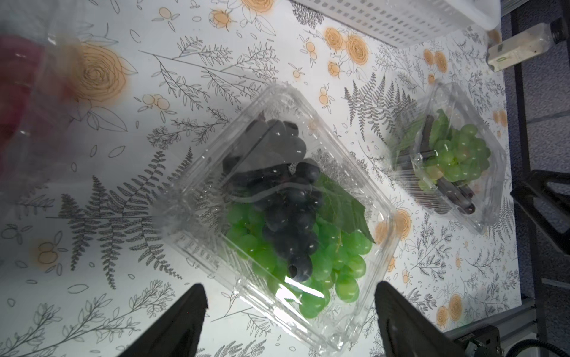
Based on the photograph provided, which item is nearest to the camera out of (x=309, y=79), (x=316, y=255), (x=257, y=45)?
(x=316, y=255)

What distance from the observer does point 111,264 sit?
0.481 ft

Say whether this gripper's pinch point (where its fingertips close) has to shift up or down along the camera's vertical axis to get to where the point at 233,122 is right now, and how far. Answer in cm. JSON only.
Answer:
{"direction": "up", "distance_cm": 10.0}

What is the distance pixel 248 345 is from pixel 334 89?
10.86 inches

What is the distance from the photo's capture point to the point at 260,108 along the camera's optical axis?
0.208 m

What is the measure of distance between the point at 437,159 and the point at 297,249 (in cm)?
20.9

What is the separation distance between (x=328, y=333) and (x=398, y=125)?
0.277 meters

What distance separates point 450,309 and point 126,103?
0.495 metres

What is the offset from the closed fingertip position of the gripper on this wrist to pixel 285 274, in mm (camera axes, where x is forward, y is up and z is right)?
(43, -12, -2)

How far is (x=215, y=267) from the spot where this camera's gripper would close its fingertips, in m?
0.106

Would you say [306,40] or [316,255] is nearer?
[316,255]

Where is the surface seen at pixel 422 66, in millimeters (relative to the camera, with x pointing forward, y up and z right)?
(346, 179, 232)

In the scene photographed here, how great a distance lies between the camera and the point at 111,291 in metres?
0.145

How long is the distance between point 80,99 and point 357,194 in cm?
27.6

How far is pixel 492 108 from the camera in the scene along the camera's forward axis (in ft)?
1.497

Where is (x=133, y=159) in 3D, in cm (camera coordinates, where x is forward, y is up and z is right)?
(15.8, 1.3, -12.2)

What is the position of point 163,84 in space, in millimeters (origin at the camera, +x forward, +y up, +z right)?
(171, 75, -106)

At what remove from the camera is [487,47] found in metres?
0.472

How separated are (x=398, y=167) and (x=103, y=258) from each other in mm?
320

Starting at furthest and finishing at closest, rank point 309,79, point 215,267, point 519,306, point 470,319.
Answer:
1. point 519,306
2. point 470,319
3. point 309,79
4. point 215,267

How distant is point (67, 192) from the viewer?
0.139m

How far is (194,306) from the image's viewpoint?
0.274ft

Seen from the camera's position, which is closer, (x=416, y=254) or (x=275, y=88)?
(x=275, y=88)

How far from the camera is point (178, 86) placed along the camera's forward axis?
0.578 ft

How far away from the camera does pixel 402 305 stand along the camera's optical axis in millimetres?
71

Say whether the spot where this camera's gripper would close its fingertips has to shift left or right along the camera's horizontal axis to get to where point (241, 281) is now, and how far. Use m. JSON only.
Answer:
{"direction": "left", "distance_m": 0.043}

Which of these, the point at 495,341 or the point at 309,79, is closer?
the point at 309,79
